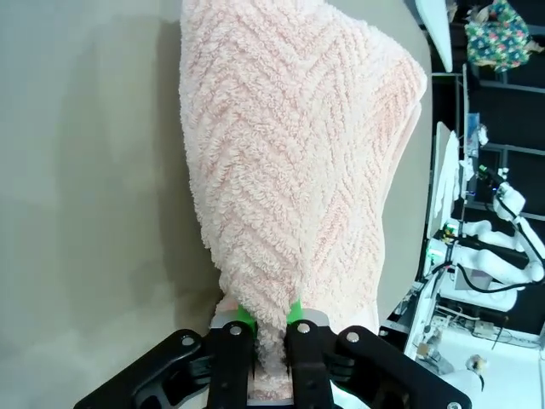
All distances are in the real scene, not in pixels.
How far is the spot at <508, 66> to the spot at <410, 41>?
234.4 centimeters
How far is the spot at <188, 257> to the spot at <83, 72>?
11.0 centimeters
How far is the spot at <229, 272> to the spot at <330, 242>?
7.0 centimeters
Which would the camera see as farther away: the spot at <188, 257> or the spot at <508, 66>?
the spot at <508, 66>
